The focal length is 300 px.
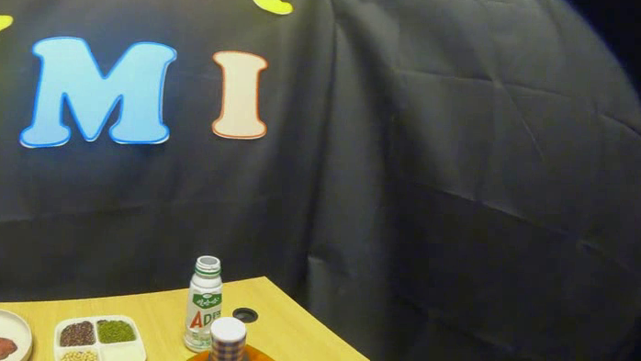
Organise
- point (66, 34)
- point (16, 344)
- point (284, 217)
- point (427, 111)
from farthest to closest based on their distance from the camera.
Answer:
point (284, 217)
point (427, 111)
point (66, 34)
point (16, 344)

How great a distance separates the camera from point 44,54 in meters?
0.40

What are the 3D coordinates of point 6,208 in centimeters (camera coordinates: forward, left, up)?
(36.2, 62.4, -2.6)

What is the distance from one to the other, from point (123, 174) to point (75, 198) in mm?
133

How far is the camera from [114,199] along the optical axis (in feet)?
1.88

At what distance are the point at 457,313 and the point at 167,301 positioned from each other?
0.74 meters

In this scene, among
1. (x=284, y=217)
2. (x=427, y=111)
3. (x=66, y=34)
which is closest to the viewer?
(x=66, y=34)

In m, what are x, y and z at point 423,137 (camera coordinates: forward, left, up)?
(0.846, -0.308, 0.152)

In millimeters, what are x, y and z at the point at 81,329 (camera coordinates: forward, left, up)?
(324, 390, -279)

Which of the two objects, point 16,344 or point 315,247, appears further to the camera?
point 315,247

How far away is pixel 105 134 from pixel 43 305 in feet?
1.50

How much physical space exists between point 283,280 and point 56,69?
3.323ft

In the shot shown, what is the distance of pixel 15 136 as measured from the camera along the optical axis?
14.70 inches

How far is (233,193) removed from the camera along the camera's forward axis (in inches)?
33.00

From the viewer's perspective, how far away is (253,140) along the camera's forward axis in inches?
34.56

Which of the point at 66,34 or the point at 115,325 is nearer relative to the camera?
the point at 115,325

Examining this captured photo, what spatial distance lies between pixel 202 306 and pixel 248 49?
2.708ft

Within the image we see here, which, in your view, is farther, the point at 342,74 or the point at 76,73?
the point at 342,74

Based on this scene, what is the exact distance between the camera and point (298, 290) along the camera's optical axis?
1003 mm

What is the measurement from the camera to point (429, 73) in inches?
33.25

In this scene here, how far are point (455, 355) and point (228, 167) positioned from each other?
0.90m

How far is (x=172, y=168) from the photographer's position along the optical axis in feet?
2.26

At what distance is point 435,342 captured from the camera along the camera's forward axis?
706 millimetres
